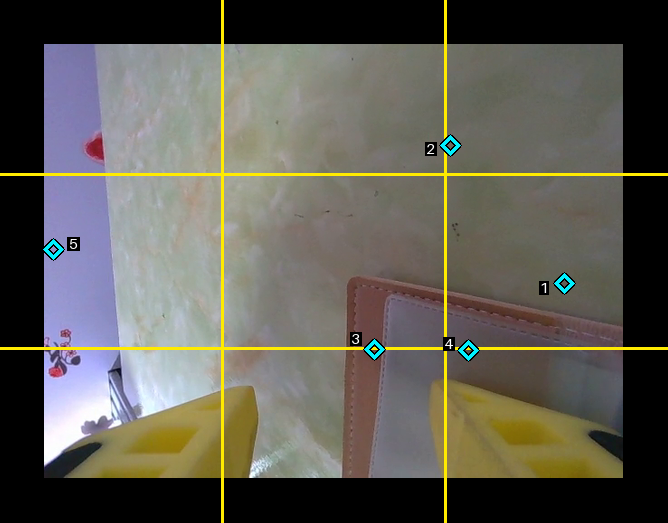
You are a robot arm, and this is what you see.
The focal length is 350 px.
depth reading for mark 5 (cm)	44.2
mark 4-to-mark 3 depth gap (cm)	2.4
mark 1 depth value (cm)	7.5
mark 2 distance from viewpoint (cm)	9.0
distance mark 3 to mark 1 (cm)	5.9
